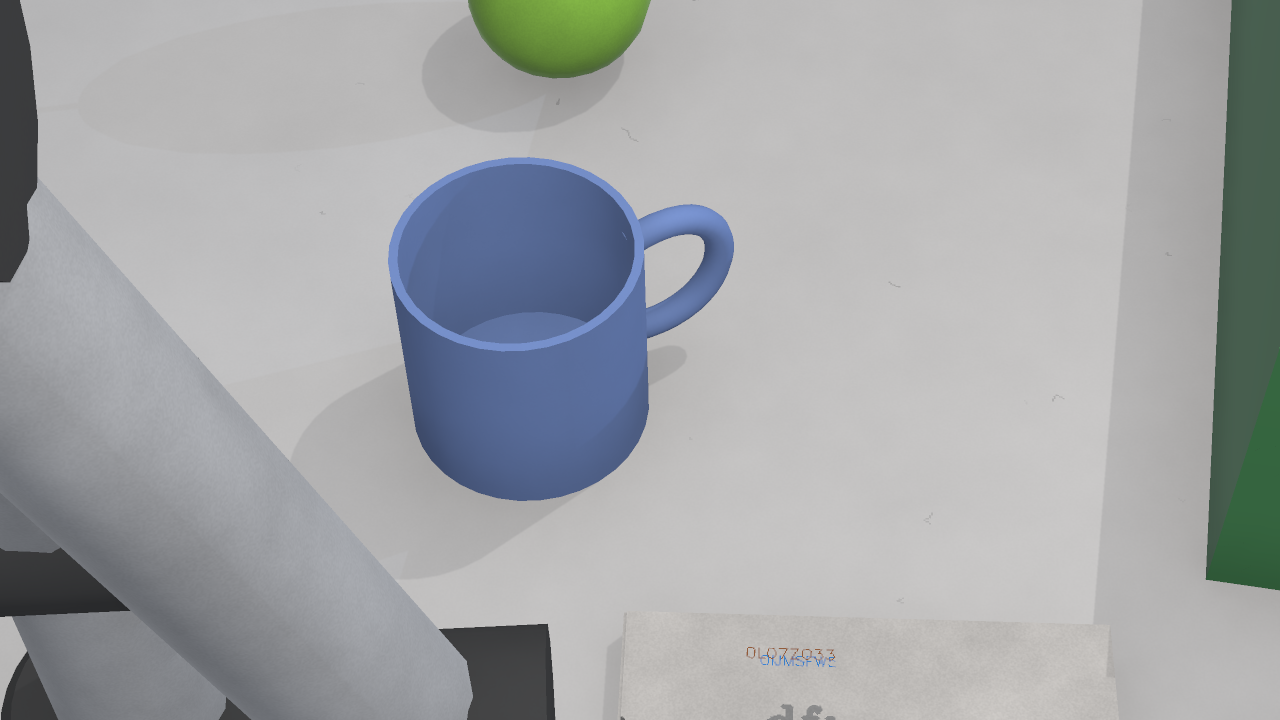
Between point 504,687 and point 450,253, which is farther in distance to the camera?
point 450,253

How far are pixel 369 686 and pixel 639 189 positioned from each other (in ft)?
1.075

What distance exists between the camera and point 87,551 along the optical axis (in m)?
0.490

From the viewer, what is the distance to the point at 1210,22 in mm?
894

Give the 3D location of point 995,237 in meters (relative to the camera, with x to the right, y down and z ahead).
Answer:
(0.129, -0.045, 0.827)

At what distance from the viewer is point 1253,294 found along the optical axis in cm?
71.3

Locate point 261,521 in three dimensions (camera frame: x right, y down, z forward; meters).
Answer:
(-0.084, 0.036, 0.506)

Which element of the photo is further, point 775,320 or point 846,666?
point 775,320

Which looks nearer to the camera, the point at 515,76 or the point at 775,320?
the point at 775,320

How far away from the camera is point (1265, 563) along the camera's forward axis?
722mm

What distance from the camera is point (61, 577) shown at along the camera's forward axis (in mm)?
567

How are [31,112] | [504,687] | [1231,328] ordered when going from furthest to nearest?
[1231,328] > [504,687] > [31,112]

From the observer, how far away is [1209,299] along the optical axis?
807mm

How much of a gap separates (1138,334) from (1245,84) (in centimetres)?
10.0

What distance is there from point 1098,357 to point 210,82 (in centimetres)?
35.6

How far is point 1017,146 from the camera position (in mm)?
855

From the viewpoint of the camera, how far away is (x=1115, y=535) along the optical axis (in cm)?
74.6

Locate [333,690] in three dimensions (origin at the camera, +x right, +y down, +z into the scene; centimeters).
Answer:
(-7.4, 8.0, 55.1)

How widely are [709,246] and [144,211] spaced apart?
0.734ft

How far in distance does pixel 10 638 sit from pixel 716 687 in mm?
228

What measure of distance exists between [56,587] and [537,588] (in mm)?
204

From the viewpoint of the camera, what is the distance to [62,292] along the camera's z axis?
44.1cm

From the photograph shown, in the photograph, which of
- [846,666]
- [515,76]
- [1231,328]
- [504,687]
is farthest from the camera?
[515,76]
